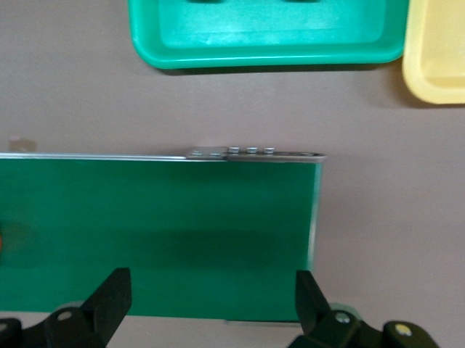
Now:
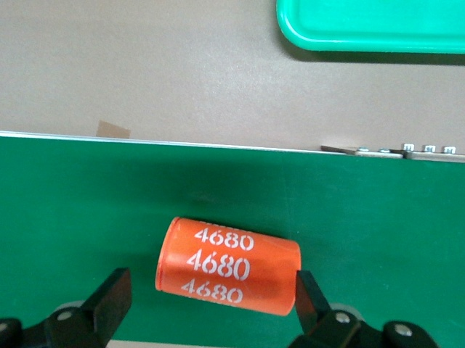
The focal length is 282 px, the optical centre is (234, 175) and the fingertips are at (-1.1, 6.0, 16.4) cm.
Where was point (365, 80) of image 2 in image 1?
[225, 88]
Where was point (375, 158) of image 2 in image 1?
[200, 161]
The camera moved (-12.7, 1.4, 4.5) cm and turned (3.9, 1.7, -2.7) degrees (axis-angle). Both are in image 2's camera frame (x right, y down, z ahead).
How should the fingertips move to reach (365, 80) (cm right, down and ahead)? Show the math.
Same point in image 1: (225, 88)
Lens distortion: small
With the camera's turn undone = (225, 88) rotated by (-3.9, -1.7, 2.7) degrees = (220, 108)
Disparity in x = 220 - 365 = -145 px
Pixels from centre = 220 - 234 = -14 px
Depth = (focal length * move right - pixels from centre * move ahead) / disparity = (282 * (-12.7) - (-14) * 4.5) / (-145) = (-3581.4 - (-63)) / (-145) = -3518.4 / (-145) = 24.3 cm
Right of the camera: about 11.4 cm
Down from the camera: about -8.3 cm
Offset = (right, down, depth) - fingertips = (11.4, -8.3, 24.3) - (-1.1, 6.0, 16.4) = (12.5, -14.3, 7.9) cm
Between the fingers? no
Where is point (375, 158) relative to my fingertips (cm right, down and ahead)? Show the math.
Same point in image 1: (200, 161)
Lens distortion: small
With the camera's turn undone = (200, 161) rotated by (-3.9, -1.7, 2.7) degrees = (192, 178)
Disparity in x = 192 - 375 = -183 px
Pixels from centre = 192 - 234 = -42 px
Depth = (focal length * move right - pixels from centre * move ahead) / disparity = (282 * (-12.7) - (-42) * 4.5) / (-183) = (-3581.4 - (-189)) / (-183) = -3392.4 / (-183) = 18.5 cm
Right of the camera = (x - centre x) * depth / focal length = (375 - 234) * 18.5 / 282 = 9.2 cm
Down from the camera = (y - centre y) * depth / focal length = (158 - 175) * 18.5 / 282 = -1.1 cm
Offset = (right, down, depth) - fingertips = (9.2, -1.1, 18.5) - (-1.1, 6.0, 16.4) = (10.3, -7.1, 2.1) cm
Between the fingers? no
